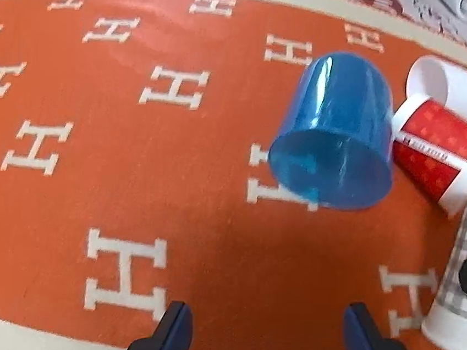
Input: Measured horizontally, which side edge of the photo is a shorter distance from the plain white cup at 454,92: left or right?
Output: right
Input: Scanning the photo from its left edge to its right, does the centre come after or before the red printed paper cup at 437,147?
Output: before
Input: Is the horizontal gap from the blue plastic cup at 333,136 to the left edge bigger than half the image width?
Output: yes
Input: Which piece, left or right, would the plain white cup at 454,92 land in if the picture were sliced top to bottom at a point between the plain white cup at 454,92 and the blue plastic cup at 333,136?
Output: right
Input: Discarding the one that sits lower in the picture, which of the plain white cup at 454,92 or the red printed paper cup at 437,147 is kept?
Output: the plain white cup
